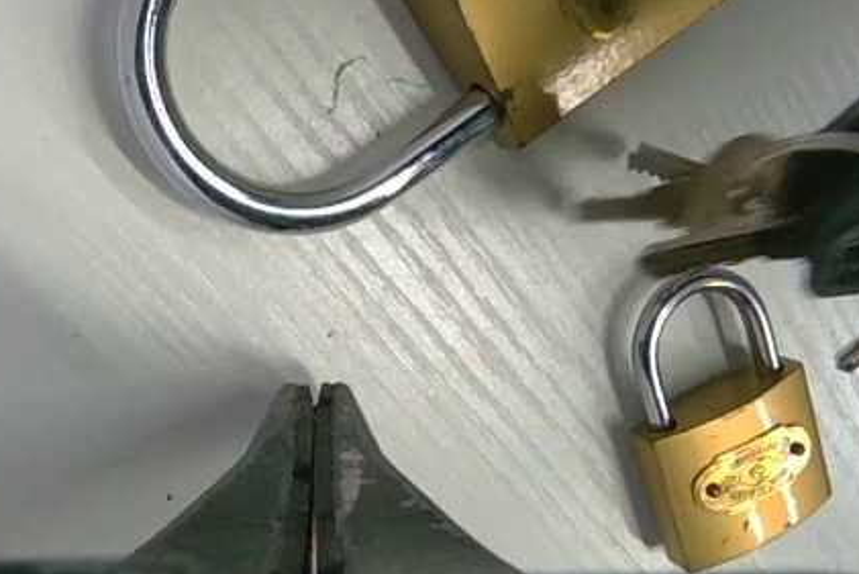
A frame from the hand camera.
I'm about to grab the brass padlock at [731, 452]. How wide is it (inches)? About 1.4 in across.
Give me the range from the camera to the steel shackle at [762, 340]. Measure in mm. 174 mm from the camera.
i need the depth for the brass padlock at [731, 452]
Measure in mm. Maybe 169 mm.
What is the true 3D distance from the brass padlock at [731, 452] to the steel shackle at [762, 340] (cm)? 2.3 cm or so.
